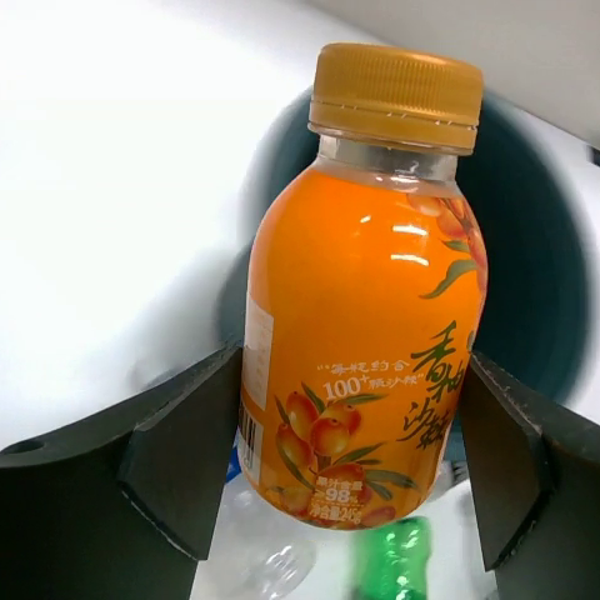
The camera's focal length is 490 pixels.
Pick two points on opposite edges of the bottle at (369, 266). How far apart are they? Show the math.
Actual size ≈ 11.0 cm
Endpoints: (320, 525), (410, 51)
Size in pixels = sqrt((410 - 320)^2 + (525 - 51)^2) = 482 px
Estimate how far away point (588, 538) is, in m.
0.062
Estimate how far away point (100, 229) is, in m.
0.411
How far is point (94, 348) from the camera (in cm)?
39.0
